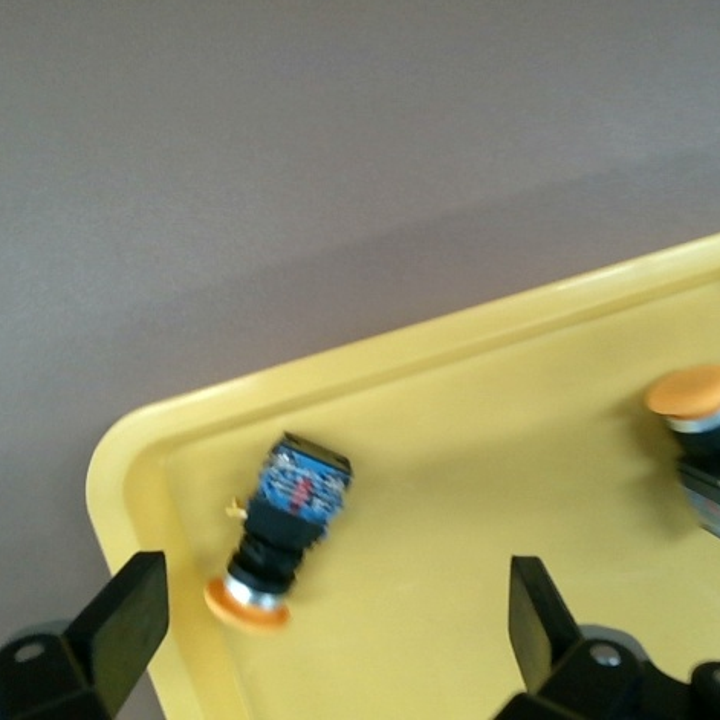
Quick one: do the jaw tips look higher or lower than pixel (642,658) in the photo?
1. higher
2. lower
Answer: 1
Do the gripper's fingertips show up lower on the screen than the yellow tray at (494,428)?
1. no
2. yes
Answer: 2
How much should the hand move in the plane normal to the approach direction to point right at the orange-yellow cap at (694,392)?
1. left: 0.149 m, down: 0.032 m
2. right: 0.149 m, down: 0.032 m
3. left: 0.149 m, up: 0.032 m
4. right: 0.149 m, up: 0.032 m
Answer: 4
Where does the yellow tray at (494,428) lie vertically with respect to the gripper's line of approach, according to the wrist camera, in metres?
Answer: Up: 0.013 m
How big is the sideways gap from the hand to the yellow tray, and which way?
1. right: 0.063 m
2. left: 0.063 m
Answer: 1
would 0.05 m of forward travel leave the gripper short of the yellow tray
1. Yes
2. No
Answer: 1
